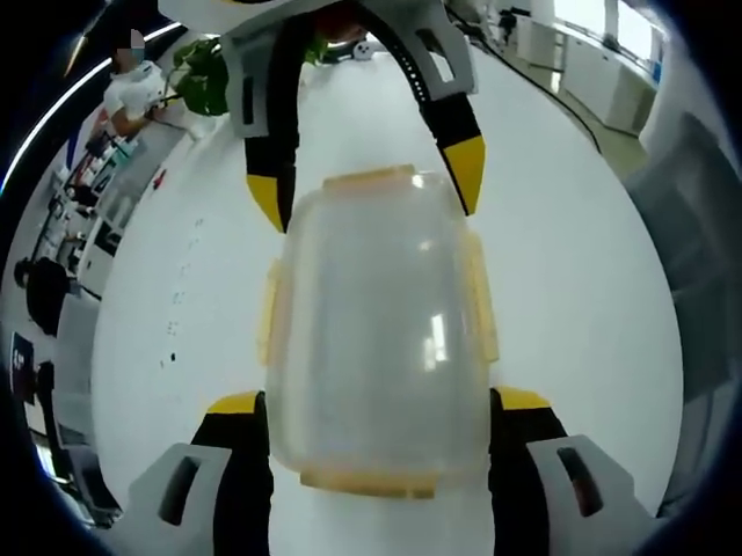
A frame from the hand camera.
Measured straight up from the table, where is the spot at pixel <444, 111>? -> The spot at pixel <444, 111> is 12.0 centimeters above the table.
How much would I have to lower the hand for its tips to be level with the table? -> The fingertips are 4.6 centimeters off the table.
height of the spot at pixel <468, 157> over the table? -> Measured up from the table, the spot at pixel <468, 157> is at 9.8 centimeters.
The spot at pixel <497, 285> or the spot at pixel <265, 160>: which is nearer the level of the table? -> Of the spot at pixel <497, 285> and the spot at pixel <265, 160>, the spot at pixel <497, 285> is lower.
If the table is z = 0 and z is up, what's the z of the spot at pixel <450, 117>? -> Relative to the table, the height of the spot at pixel <450, 117> is 11.7 centimeters.
